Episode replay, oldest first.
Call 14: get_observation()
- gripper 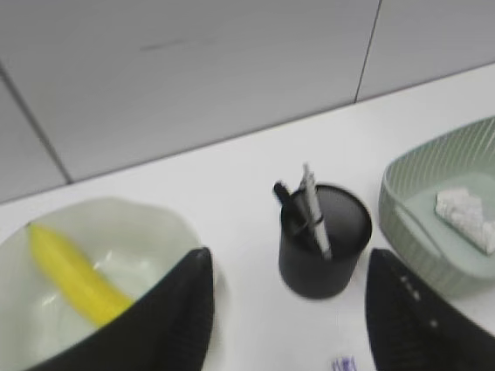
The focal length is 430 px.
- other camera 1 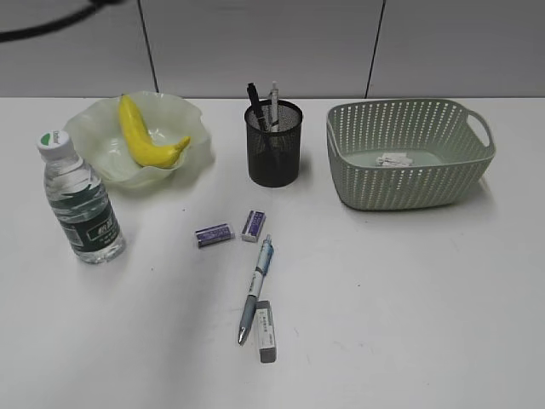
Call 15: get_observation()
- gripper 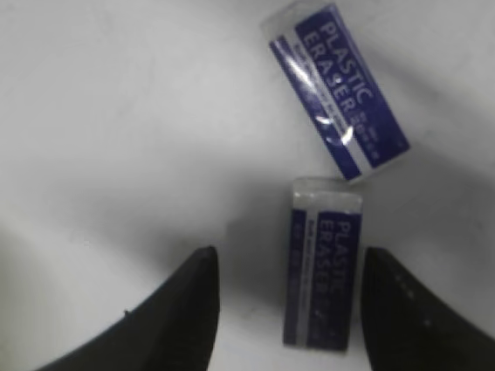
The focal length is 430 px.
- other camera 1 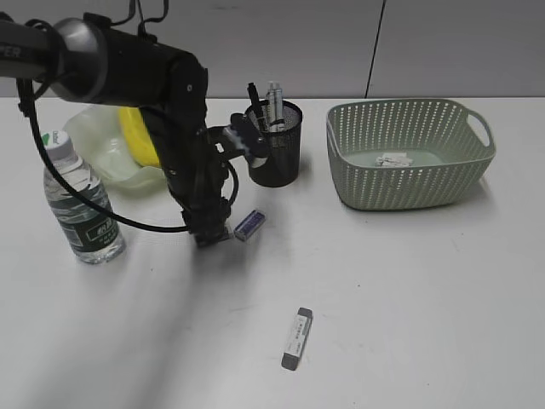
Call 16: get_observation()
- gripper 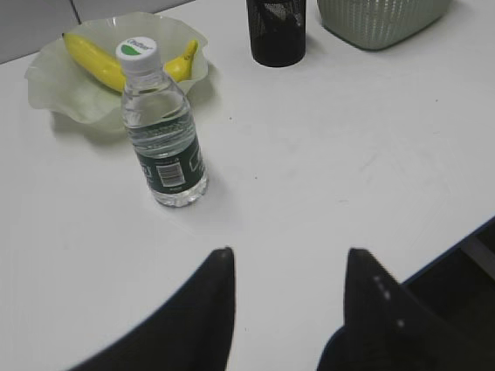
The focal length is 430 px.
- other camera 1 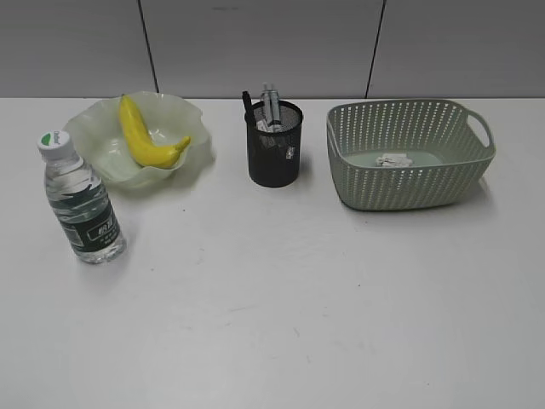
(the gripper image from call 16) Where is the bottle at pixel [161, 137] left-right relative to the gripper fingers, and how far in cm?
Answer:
My estimate is 10 centimeters to the left.
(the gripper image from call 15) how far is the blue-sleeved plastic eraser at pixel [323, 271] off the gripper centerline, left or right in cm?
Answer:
Roughly 1 centimeter to the right for the blue-sleeved plastic eraser at pixel [323, 271].
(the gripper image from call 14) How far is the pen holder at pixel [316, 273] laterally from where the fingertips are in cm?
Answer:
Just about 3 centimeters to the right.
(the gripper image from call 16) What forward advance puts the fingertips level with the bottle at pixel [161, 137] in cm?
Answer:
25 centimeters more.
